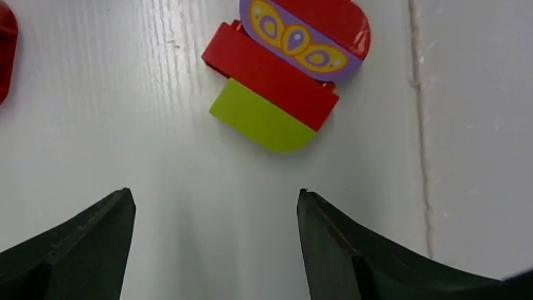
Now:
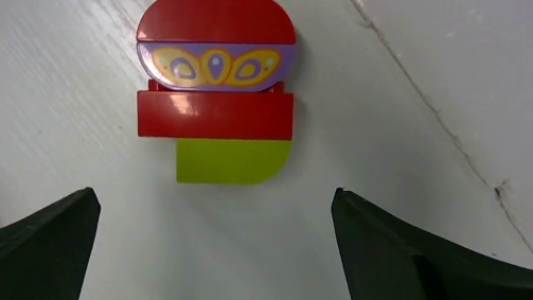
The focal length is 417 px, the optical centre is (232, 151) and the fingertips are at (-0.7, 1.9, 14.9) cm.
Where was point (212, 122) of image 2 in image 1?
[266, 81]
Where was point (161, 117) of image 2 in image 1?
[228, 53]
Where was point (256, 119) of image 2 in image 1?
[301, 99]
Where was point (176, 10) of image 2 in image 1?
out of view
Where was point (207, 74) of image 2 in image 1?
[284, 42]
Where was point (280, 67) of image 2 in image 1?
[342, 71]
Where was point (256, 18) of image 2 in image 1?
[346, 23]
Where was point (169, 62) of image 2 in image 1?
[261, 14]
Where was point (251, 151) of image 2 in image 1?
[282, 122]
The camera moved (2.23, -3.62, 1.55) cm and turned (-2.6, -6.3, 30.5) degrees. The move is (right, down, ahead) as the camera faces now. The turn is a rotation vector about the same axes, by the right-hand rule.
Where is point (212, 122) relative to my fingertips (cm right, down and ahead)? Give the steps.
Same point in image 1: (266, 81)
Lens distortion: small
Without the rotation = (266, 81) rotated by (2.6, 6.3, -30.5) degrees = (265, 42)
Parallax in y = 42 - 122 = -80 px
Pixels from centre = 42 - 151 = -109 px
Depth = (focal length * move down - pixels from centre * move ahead) / parallax = (417 * (-3.62) - (-109) * 1.55) / (-80) = (-1509.54 - (-168.95)) / (-80) = -1340.59 / (-80) = 16.8 cm
Right of the camera = (x - centre x) * depth / focal length = (212 - 232) * 16.8 / 417 = -0.8 cm
Down from the camera = (y - centre y) * depth / focal length = (122 - 151) * 16.8 / 417 = -1.2 cm
From the fingertips = (right, down, depth) - fingertips = (-0.8, -1.2, 16.8) - (-0.7, 1.9, 14.9) = (-0.1, -3.1, 1.9) cm
Between the fingers? no
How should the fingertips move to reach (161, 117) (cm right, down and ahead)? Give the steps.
Same point in image 1: (228, 53)
Lens distortion: small
Without the rotation = (228, 53) rotated by (2.6, 6.3, -30.5) degrees = (217, 38)
Parallax in y = 38 - 117 = -79 px
Pixels from centre = 38 - 151 = -113 px
Depth = (focal length * move down - pixels from centre * move ahead) / parallax = (417 * (-3.62) - (-113) * 1.55) / (-79) = (-1509.54 - (-175.15)) / (-79) = -1334.39 / (-79) = 16.9 cm
Right of the camera = (x - centre x) * depth / focal length = (161 - 232) * 16.9 / 417 = -2.9 cm
Down from the camera = (y - centre y) * depth / focal length = (117 - 151) * 16.9 / 417 = -1.4 cm
From the fingertips = (right, down, depth) - fingertips = (-2.9, -1.4, 16.9) - (-0.7, 1.9, 14.9) = (-2.2, -3.3, 2.0) cm
Between the fingers? no
